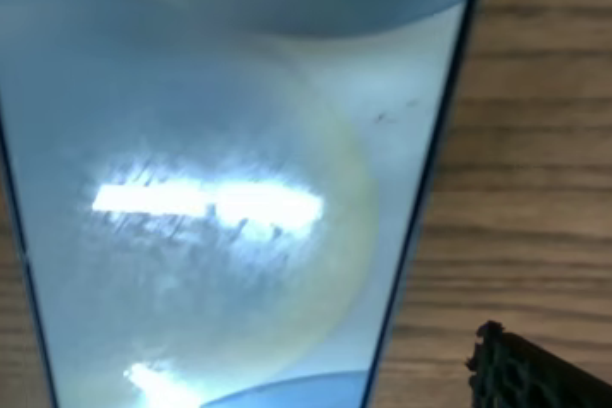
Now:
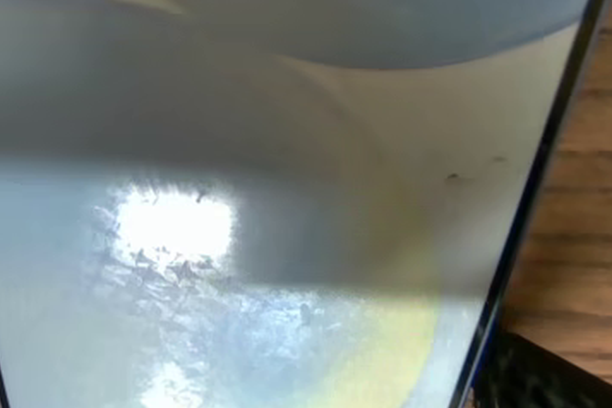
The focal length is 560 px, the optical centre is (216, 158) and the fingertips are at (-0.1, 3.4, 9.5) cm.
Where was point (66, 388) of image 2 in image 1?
[94, 321]
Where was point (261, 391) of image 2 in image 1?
[241, 299]
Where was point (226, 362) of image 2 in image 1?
[214, 281]
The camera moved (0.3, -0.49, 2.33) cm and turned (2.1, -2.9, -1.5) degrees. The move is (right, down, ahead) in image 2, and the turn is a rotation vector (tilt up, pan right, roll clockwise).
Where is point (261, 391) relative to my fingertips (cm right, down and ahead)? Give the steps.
Match in image 1: (241, 299)
Lens distortion: small
Corrected for the turn = (241, 299) rotated by (-2.1, 2.9, 1.5) degrees = (266, 323)
Parallax in y = 323 - 391 = -68 px
Pixels from centre = 323 - 158 = 165 px
Depth = (focal length * move down - pixels from centre * move ahead) / parallax = (560 * (-0.49) - 165 * 2.33) / (-68) = (-274.4 - 384.45) / (-68) = -658.85 / (-68) = 9.7 cm
Right of the camera = (x - centre x) * depth / focal length = (261 - 216) * 9.7 / 560 = 0.8 cm
Down from the camera = (y - centre y) * depth / focal length = (391 - 158) * 9.7 / 560 = 4.0 cm
Offset = (right, down, depth) - fingertips = (0.8, 4.0, 9.7) - (-0.1, 3.4, 9.5) = (0.9, 0.6, 0.2) cm
Between the fingers? yes
